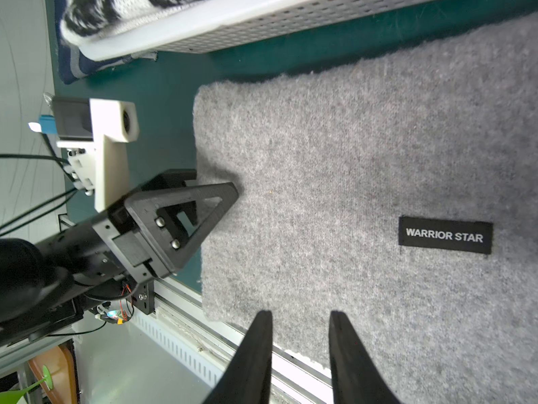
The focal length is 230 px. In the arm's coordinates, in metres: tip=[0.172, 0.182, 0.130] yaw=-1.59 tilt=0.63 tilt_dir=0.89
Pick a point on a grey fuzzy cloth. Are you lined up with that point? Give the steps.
Grey fuzzy cloth: at (465, 127)
Spot straight below the gripper: (359, 257)
Offset right in the picture ≈ 0.062 m
Offset up in the picture ≈ 0.089 m
Picture right, in the arm's axes = (cos(yaw), sin(yaw)) = (cos(-1.59), sin(-1.59)) = (-0.019, -1.000)
Picture up, in the arm's axes = (-sin(yaw), cos(yaw)) = (1.000, -0.019)
Move = offset right × picture right + offset up × picture up = 0.062 × (-0.019, -1.000) + 0.089 × (1.000, -0.019) = (0.088, -0.064) m
New position = tip + move = (0.172, 0.182) + (0.088, -0.064) = (0.260, 0.118) m
Distance to move = √(0.088² + (-0.064)²) = 0.109 m
Lined up (within 0.02 m)? 0.109 ≥ 0.02, so no
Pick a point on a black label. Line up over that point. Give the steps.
Black label: at (434, 233)
Spot straight below the gripper: (359, 257)
Offset right in the picture ≈ 0.050 m
Offset up in the picture ≈ 0.024 m
Picture right, in the arm's axes = (cos(yaw), sin(yaw)) = (cos(-1.59), sin(-1.59)) = (-0.019, -1.000)
Picture up, in the arm's axes = (-sin(yaw), cos(yaw)) = (1.000, -0.019)
Move = offset right × picture right + offset up × picture up = 0.050 × (-0.019, -1.000) + 0.024 × (1.000, -0.019) = (0.023, -0.050) m
New position = tip + move = (0.172, 0.182) + (0.023, -0.050) = (0.195, 0.132) m
Distance to move = √(0.023² + (-0.050)²) = 0.055 m
Lined up to begin with (within 0.02 m)? 0.055 ≥ 0.02, so no
